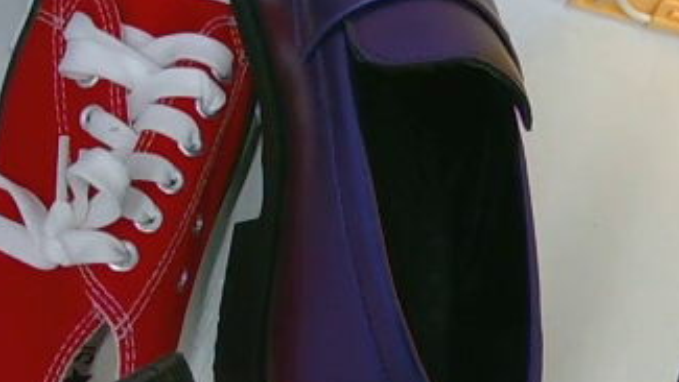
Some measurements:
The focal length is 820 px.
If I jog the gripper right, will it be heading away from the red sneaker?
(A) No
(B) Yes
Answer:
B
To end up at the dark purple loafer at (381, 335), should the red sneaker be nudged left or right?
(A) left
(B) right
Answer:
B
Image-space vertical direction needed to move the dark purple loafer onto the red sneaker: up or down?
(A) down
(B) up
Answer:
B
